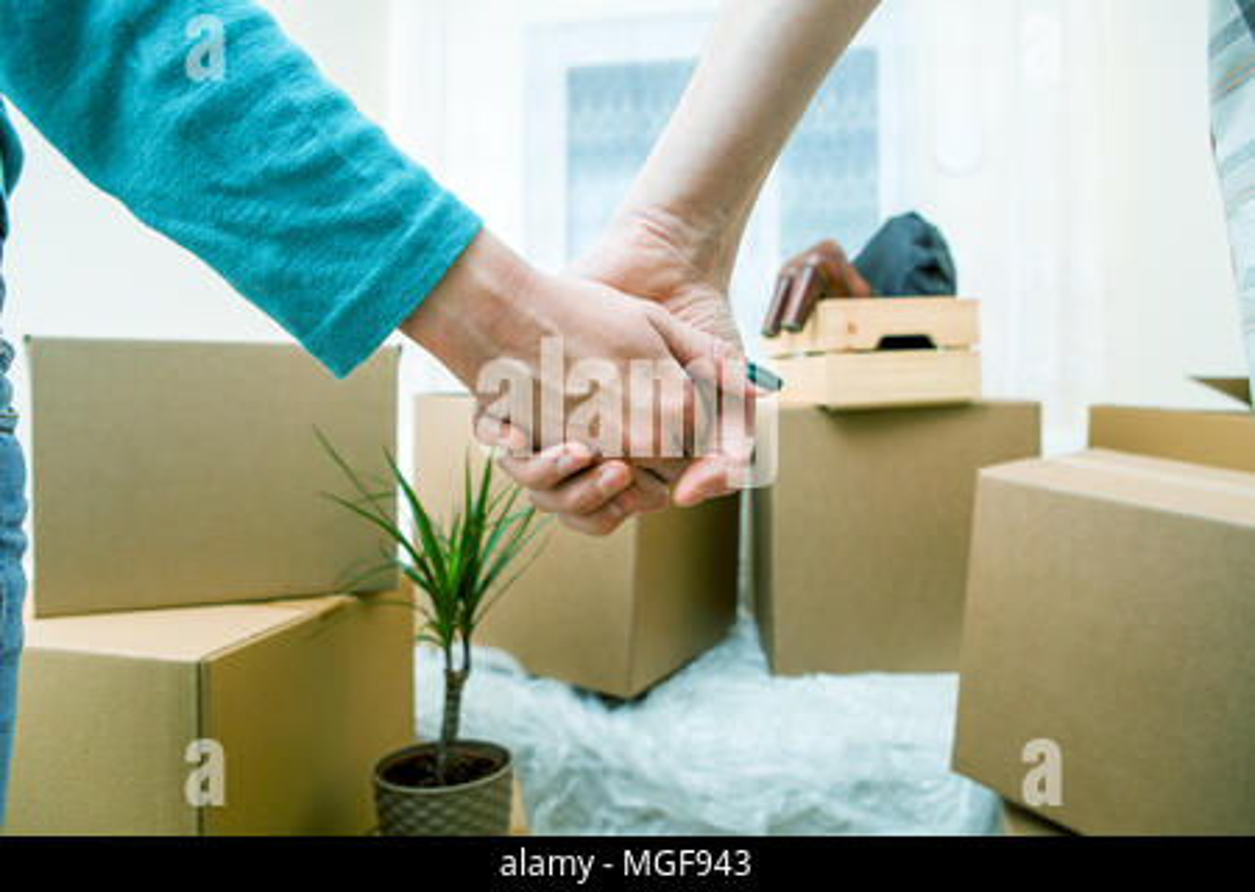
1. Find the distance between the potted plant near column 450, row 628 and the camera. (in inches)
Its depth is about 48.0 in.
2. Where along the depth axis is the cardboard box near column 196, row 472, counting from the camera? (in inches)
Its depth is about 46.7 in.
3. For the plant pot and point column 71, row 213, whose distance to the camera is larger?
Point column 71, row 213 is more distant.
